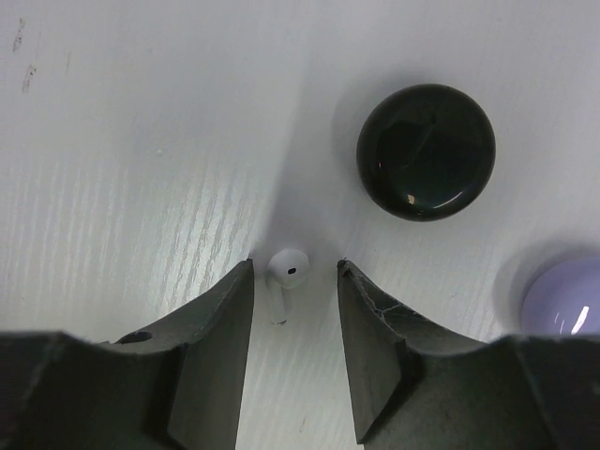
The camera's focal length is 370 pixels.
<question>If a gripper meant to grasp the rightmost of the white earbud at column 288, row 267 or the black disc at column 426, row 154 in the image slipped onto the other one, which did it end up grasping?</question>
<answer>the white earbud</answer>
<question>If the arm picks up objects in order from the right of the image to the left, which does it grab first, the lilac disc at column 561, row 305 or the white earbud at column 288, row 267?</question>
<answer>the lilac disc</answer>
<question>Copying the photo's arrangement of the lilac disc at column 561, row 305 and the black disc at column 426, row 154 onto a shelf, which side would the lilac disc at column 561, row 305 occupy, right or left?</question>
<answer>right</answer>
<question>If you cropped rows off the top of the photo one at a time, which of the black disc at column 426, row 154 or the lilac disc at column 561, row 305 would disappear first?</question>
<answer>the black disc</answer>
